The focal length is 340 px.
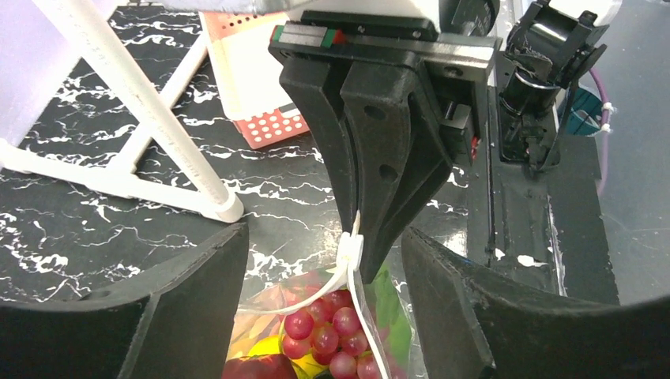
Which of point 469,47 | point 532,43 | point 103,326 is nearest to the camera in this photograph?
point 103,326

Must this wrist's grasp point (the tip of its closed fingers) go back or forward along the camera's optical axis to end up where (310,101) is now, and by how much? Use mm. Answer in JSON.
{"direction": "back", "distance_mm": 24}

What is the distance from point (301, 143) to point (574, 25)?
0.338 meters

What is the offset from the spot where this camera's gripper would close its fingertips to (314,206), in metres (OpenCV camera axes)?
(-0.017, 0.000, 0.292)

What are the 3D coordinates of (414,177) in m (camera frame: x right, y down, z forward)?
(0.041, -0.008, 0.166)

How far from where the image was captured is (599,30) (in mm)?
335

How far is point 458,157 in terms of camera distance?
0.546 ft

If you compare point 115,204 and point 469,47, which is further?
point 115,204

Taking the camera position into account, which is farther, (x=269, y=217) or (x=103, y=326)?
(x=269, y=217)

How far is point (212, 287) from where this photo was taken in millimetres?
107

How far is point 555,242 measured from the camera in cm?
38.3

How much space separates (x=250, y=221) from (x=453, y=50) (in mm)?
374

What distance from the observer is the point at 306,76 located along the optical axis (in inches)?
4.67

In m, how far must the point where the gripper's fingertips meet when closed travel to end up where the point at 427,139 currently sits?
0.060

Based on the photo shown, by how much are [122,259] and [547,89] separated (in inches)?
22.49

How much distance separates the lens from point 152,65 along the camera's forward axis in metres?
0.611

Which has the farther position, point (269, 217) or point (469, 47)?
point (269, 217)

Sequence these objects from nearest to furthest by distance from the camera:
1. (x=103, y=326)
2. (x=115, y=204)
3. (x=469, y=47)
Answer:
(x=103, y=326) < (x=469, y=47) < (x=115, y=204)

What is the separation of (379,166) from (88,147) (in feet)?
1.863

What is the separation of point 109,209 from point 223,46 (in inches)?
13.02

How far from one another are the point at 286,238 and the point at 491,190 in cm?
26.3

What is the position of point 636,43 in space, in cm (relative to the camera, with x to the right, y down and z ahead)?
(46.1, -22.5, 50.6)

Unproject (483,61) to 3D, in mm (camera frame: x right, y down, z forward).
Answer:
(45, -38, 100)

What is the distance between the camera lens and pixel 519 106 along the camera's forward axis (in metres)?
0.446

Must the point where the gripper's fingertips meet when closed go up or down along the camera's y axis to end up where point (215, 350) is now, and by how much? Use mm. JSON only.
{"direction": "down", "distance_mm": 34}

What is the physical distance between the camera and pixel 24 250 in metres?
0.458

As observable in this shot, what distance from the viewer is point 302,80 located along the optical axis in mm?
119
